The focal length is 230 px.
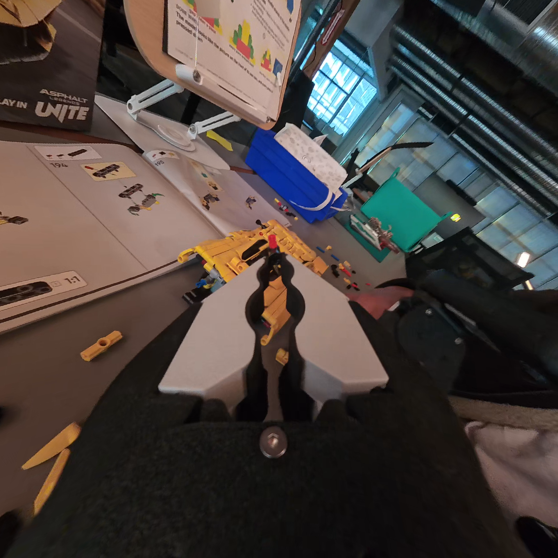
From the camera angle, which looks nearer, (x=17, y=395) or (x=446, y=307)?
(x=17, y=395)

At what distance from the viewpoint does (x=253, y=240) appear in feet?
0.885

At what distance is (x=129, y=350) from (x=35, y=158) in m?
0.223

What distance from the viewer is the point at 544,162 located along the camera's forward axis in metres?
4.131

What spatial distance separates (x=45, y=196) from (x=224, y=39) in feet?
1.089

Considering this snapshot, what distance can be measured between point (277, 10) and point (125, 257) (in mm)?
500

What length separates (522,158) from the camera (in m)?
4.443

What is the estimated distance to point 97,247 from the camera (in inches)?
8.18

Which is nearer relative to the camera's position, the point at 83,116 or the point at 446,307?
the point at 446,307

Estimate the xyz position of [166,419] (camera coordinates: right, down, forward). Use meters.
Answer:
(-0.027, 0.034, 0.057)

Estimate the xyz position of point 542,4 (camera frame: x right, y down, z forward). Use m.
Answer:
(2.415, -2.516, 2.148)

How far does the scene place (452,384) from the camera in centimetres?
19.4

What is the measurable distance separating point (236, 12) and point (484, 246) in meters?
1.455

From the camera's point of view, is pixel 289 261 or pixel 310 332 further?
pixel 289 261

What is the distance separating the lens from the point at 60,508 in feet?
0.143

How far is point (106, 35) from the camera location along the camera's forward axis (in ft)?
5.534

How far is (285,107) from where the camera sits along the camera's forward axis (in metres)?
1.391
